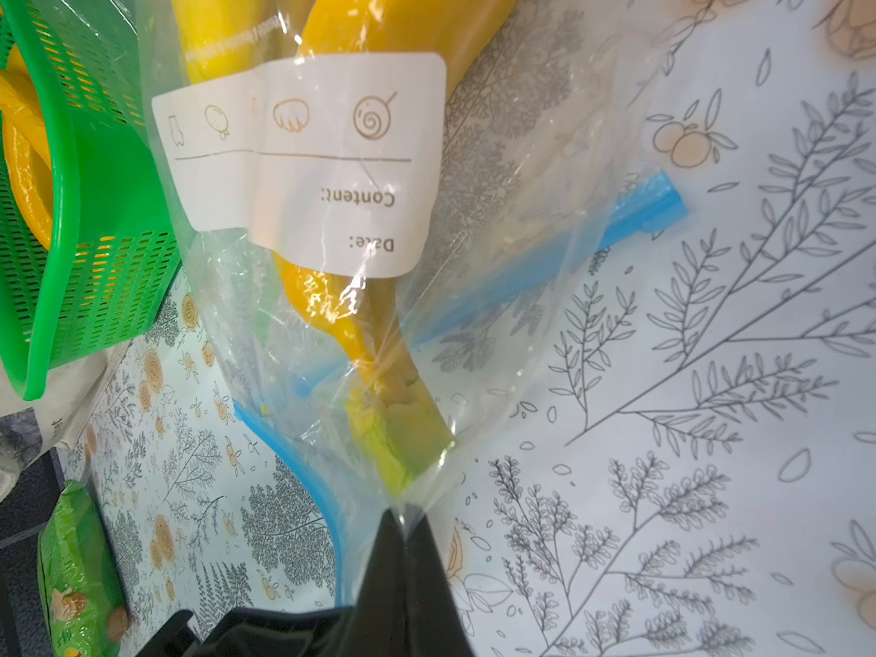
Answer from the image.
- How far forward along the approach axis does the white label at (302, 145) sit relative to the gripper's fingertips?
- 50 millimetres.
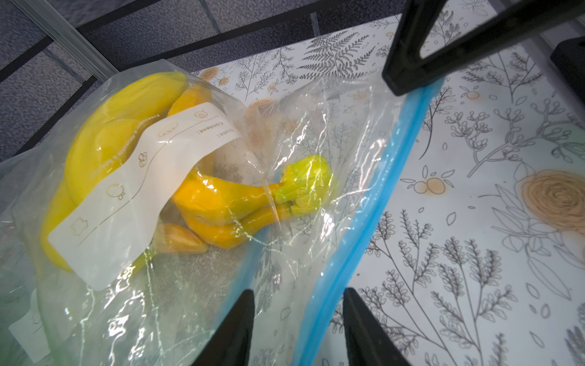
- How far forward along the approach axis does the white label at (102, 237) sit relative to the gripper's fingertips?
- 40 millimetres.
